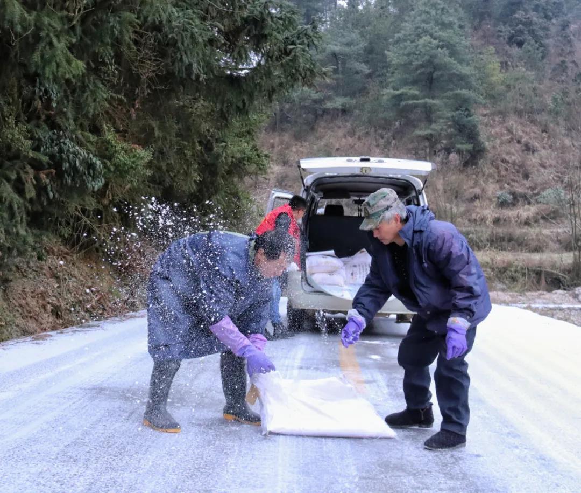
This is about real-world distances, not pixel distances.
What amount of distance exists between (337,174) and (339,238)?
5.82 feet

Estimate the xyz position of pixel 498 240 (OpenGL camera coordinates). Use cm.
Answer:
(829, 24, -2889)

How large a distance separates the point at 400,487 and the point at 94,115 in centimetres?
896

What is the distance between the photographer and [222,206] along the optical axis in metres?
17.9

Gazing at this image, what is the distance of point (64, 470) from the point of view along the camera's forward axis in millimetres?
3646

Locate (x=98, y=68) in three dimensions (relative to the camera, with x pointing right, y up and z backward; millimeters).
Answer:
(-2741, 2537, -10359)

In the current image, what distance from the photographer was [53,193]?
31.6ft

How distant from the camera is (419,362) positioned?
4.75 m

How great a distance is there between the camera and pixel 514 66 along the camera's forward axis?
54562mm

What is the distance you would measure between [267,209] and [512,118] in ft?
142

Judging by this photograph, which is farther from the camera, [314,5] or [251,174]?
[314,5]

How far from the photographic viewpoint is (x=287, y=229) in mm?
6492

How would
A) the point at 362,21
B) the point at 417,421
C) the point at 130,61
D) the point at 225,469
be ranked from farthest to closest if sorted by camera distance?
the point at 362,21
the point at 130,61
the point at 417,421
the point at 225,469

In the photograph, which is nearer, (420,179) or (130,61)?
(420,179)

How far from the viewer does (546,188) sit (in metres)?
40.4

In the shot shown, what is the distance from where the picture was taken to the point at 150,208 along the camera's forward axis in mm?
14336

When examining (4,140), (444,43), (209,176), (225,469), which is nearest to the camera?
(225,469)

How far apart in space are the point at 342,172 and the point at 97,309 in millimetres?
4851

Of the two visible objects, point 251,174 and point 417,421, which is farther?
point 251,174

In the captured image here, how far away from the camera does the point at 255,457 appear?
158 inches

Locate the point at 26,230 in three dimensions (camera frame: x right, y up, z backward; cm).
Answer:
(-342, 20, -938)

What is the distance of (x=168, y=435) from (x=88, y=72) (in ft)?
20.8

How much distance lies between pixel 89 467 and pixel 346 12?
55.6m
